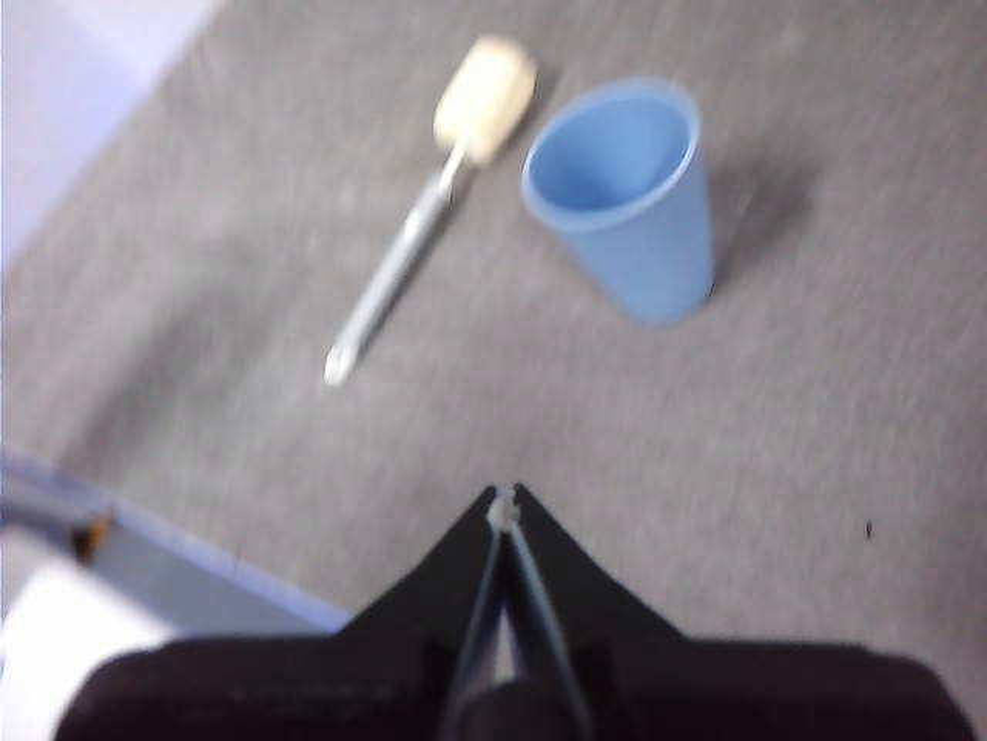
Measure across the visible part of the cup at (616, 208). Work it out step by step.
Physical size ≈ 11.6 cm
Opposite edges: (604, 87), (627, 312)
Size in the image = √((627 − 604)² + (312 − 87)²) = 226 px
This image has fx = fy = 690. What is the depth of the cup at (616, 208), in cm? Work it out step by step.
Depth = focal length × physical size ÷ size in the image = 690 × 11.6 ÷ 226 = 35.4 cm
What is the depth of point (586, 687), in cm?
6.9
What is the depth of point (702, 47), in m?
0.487
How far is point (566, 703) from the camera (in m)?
0.077
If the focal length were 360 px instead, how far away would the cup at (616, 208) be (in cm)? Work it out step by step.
Depth = focal length × physical size ÷ size in the image = 360 × 11.6 ÷ 226 = 18.5 cm
